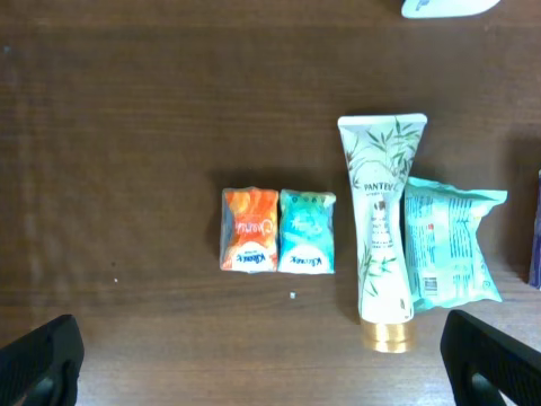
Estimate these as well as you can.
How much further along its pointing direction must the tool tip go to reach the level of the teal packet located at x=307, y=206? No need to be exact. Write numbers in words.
twenty-two centimetres

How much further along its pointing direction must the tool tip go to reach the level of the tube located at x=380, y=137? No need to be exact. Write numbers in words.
twenty-four centimetres

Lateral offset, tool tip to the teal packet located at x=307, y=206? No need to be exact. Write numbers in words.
right by four centimetres

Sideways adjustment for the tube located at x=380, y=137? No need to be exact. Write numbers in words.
right by ten centimetres

